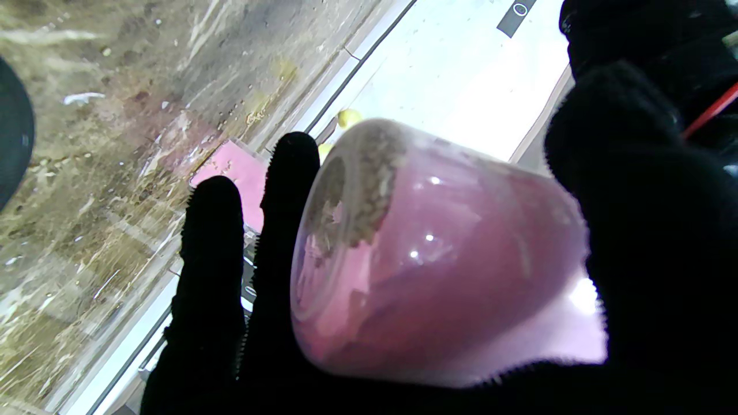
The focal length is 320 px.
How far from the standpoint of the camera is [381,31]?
566 millimetres

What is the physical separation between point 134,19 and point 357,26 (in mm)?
391

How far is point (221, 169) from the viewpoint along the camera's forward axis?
25.9 centimetres

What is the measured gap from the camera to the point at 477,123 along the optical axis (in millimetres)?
565

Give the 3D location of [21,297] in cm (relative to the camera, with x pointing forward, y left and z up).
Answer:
(15.1, 16.6, -4.5)

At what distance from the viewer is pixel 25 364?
203mm

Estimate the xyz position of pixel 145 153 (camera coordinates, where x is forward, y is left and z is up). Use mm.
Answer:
(169, 114, 29)

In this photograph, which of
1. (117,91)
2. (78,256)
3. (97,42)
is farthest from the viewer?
(78,256)

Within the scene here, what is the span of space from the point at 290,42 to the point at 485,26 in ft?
1.617

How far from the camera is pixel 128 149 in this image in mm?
153

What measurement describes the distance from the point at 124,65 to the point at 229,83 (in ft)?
0.300

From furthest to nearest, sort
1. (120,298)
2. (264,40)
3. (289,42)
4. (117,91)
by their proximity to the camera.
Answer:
(120,298) > (289,42) > (264,40) > (117,91)

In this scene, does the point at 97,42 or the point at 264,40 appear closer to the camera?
the point at 97,42

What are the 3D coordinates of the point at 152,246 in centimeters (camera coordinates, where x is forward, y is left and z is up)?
(28.0, 18.4, -3.6)

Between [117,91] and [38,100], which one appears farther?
[117,91]

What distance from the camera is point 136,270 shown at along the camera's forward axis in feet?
0.929

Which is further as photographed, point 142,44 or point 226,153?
point 226,153

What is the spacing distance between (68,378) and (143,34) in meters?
0.383

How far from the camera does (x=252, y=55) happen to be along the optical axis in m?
0.206

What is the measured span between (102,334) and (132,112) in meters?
0.304

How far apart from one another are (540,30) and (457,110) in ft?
0.822

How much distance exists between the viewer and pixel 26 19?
77 mm

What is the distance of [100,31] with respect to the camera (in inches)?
3.86
